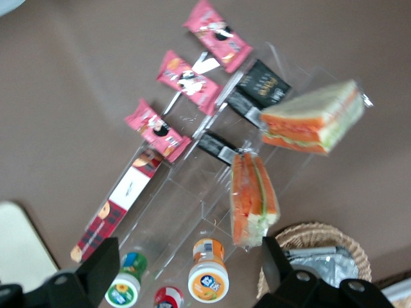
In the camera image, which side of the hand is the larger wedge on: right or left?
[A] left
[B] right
B
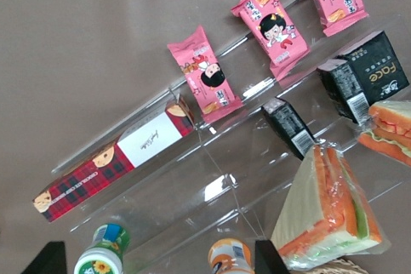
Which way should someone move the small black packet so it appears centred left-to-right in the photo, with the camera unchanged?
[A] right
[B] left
B
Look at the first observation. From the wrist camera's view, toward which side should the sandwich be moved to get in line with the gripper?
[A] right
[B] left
B
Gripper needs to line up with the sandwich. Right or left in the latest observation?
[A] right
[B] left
A
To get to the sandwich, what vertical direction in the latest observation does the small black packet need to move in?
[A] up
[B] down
B
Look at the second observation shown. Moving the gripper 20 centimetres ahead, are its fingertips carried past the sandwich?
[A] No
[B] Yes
B
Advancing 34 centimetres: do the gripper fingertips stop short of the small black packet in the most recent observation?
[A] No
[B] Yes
A
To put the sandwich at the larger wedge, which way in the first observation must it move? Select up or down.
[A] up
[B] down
B
